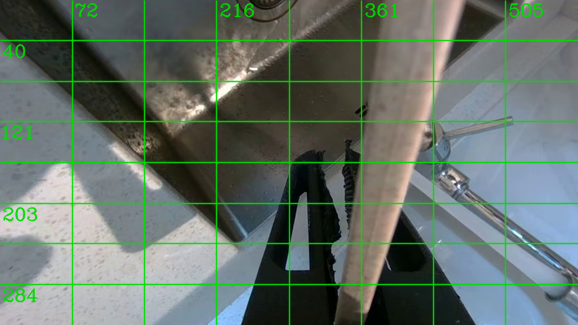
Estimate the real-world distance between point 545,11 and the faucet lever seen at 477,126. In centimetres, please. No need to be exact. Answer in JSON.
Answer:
{"answer_cm": 31}
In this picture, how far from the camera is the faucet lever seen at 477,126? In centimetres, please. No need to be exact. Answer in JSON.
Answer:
{"answer_cm": 40}
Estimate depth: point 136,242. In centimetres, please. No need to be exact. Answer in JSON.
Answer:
{"answer_cm": 28}
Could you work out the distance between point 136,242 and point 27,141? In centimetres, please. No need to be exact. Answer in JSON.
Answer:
{"answer_cm": 12}
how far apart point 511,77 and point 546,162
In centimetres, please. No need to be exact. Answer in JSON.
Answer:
{"answer_cm": 15}
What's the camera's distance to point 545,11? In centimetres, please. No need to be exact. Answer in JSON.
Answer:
{"answer_cm": 55}
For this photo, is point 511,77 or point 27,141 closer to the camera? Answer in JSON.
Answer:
{"answer": "point 27,141"}
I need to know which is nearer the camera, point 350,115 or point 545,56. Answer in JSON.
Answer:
{"answer": "point 350,115"}
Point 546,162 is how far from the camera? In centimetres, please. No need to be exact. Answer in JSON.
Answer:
{"answer_cm": 49}
